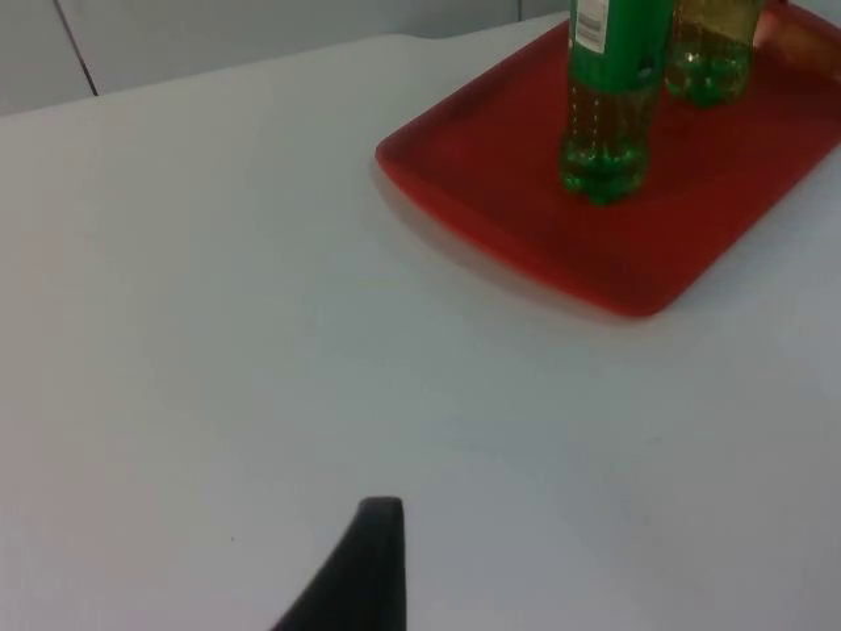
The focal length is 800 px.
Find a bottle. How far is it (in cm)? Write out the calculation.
Position in the image: (618, 36)
Opposite edges: (568, 96), (655, 103)
Size in pixels = sqrt((655 - 568)^2 + (103 - 96)^2) = 87 px
Real size: about 5.5 cm
Depth = focal length * real size / size in pixels = 800 * 5.5 / 87 = 50.6 cm
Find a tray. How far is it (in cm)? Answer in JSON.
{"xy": [475, 161], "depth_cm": 62.1}
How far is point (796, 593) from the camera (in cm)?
39.6
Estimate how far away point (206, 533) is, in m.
0.43
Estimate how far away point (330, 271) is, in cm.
55.6
